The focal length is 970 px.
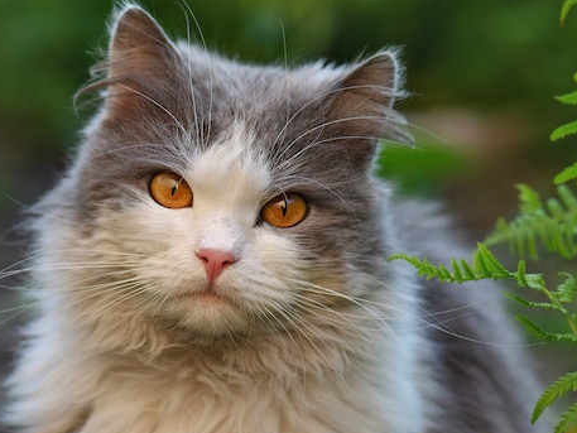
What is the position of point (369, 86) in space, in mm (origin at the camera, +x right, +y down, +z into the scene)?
(199, -321, 2386)

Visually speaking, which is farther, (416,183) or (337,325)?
(416,183)

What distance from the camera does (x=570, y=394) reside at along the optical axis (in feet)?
11.7

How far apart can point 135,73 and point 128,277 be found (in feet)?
1.75

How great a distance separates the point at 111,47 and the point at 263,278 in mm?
760

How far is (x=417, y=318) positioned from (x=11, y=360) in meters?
1.44

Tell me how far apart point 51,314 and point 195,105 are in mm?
657

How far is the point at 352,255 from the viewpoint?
7.39 feet

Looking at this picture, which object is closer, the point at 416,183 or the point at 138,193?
the point at 138,193

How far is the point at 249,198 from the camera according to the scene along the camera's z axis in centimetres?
214

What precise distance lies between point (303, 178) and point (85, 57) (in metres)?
3.27

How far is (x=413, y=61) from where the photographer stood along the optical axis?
583cm

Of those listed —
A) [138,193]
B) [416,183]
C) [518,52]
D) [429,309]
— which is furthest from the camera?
[518,52]

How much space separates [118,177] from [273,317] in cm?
50

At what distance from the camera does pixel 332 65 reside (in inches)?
108

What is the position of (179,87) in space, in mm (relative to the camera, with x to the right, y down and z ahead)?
(-264, -313, 2339)

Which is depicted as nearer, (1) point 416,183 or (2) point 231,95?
(2) point 231,95

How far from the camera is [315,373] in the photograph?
2260 mm

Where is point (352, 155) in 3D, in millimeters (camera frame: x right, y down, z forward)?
(159, -150, 2395)

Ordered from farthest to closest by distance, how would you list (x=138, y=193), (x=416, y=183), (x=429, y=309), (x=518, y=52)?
(x=518, y=52) → (x=416, y=183) → (x=429, y=309) → (x=138, y=193)

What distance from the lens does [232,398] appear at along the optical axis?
2.25 meters

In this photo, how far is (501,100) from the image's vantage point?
588cm

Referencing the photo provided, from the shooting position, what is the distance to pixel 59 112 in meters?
5.04
